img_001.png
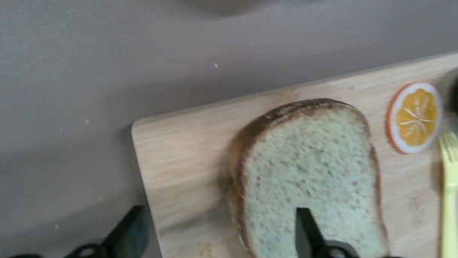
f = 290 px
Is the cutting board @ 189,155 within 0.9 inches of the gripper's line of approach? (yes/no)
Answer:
no
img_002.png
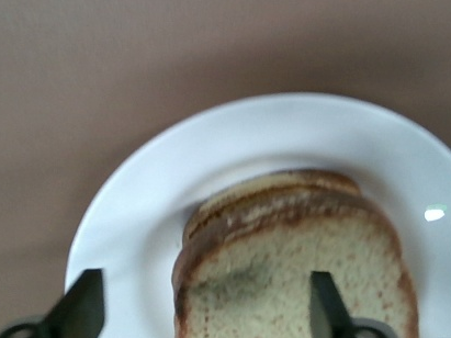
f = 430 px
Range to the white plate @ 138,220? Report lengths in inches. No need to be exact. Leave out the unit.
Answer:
8
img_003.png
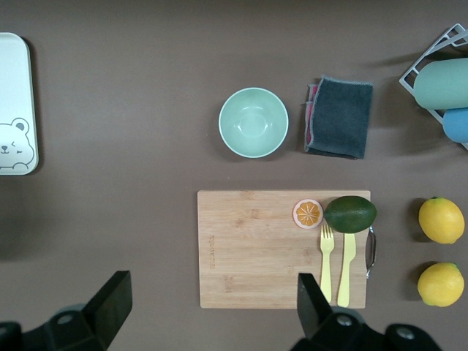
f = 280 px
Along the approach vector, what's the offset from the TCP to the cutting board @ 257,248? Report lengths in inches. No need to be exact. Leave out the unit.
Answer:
15
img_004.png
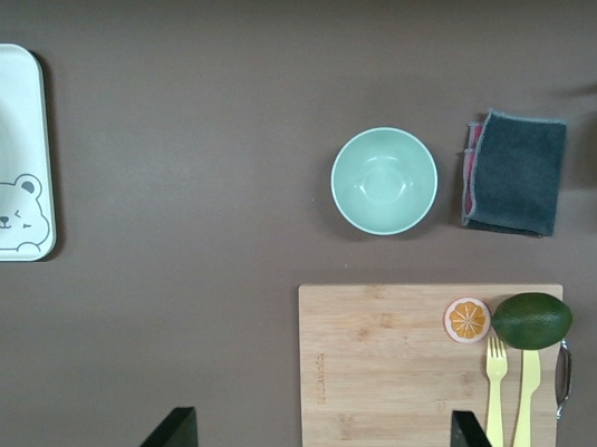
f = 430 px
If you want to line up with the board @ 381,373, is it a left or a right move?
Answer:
right
